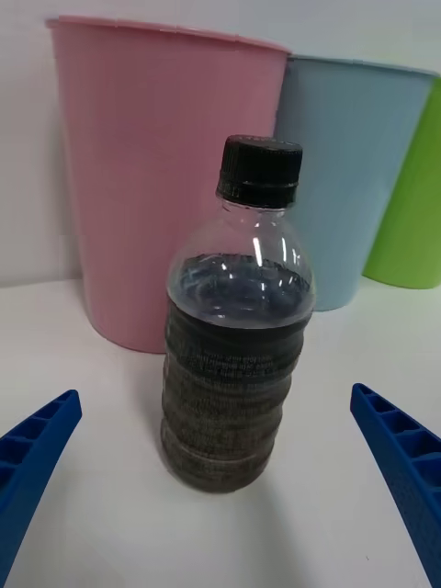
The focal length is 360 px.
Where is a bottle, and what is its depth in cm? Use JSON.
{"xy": [239, 305], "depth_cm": 14.0}
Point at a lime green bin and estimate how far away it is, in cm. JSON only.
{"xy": [408, 243], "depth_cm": 41.3}
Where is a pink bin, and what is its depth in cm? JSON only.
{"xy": [146, 133], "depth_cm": 20.9}
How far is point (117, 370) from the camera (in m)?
0.280
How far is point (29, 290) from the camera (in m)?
0.363
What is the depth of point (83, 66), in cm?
19.9
